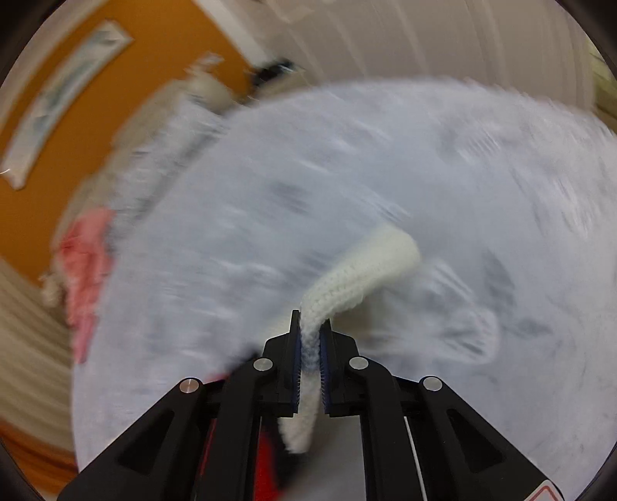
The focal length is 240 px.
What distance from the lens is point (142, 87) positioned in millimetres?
1032

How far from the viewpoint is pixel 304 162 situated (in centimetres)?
36.3

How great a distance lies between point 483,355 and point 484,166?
7.49 inches

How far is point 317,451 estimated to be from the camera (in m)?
0.133

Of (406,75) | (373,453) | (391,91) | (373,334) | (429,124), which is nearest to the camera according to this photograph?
(373,453)

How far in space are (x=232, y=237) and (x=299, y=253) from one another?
5.58 inches

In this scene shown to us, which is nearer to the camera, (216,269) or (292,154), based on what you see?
(216,269)

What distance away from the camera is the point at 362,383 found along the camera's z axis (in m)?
0.066

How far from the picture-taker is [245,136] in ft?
2.209

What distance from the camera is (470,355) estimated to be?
12.3cm

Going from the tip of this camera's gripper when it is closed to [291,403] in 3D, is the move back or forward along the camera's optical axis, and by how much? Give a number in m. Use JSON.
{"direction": "back", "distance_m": 0.069}

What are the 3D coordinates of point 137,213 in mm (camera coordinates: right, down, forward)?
(-840, -220, 927)

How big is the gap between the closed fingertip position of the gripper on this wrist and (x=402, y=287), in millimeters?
87

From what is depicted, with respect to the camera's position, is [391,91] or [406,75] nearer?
[391,91]

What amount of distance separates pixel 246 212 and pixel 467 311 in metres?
0.332

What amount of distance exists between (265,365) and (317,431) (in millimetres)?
118

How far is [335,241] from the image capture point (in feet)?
0.784

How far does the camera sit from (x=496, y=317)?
0.124 metres

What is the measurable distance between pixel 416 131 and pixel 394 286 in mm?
232

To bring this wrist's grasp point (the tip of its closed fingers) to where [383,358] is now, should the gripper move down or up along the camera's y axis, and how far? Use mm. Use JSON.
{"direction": "down", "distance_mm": 34}

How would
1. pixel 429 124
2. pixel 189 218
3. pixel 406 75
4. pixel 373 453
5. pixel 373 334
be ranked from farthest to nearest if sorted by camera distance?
pixel 406 75, pixel 189 218, pixel 429 124, pixel 373 334, pixel 373 453

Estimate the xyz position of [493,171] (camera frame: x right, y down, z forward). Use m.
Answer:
(0.189, -0.090, 0.180)

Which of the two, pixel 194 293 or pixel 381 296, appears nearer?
pixel 381 296

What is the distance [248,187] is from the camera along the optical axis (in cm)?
41.9

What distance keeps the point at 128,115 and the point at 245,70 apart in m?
0.989

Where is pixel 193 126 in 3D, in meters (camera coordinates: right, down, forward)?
(-0.579, -0.663, 0.958)

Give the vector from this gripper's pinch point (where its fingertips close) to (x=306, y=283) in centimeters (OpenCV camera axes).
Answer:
(-0.4, -1.3, 9.9)
